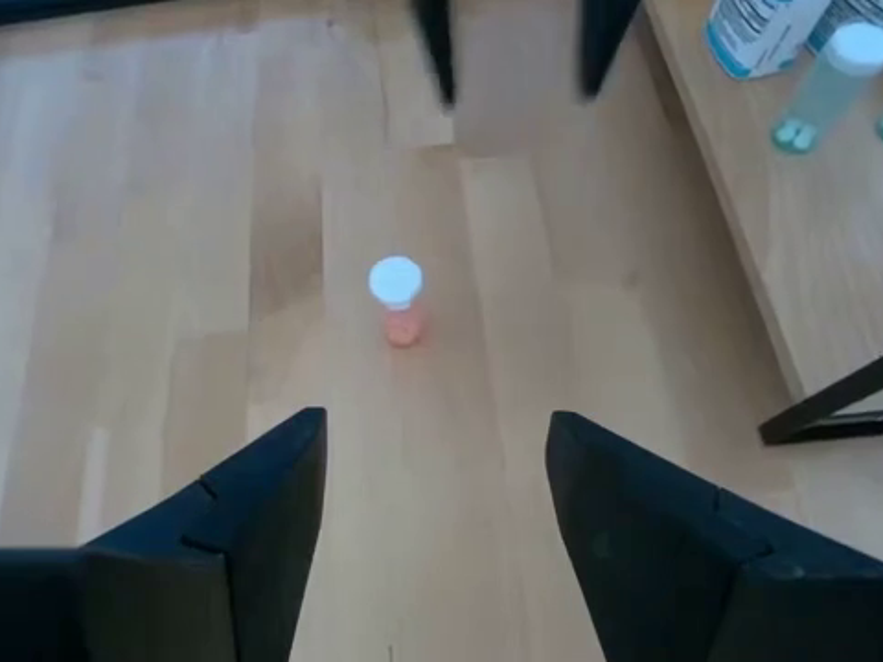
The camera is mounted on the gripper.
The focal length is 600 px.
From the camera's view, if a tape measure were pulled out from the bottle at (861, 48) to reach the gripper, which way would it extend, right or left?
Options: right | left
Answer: left
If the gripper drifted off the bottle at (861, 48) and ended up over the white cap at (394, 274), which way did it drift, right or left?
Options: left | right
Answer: left
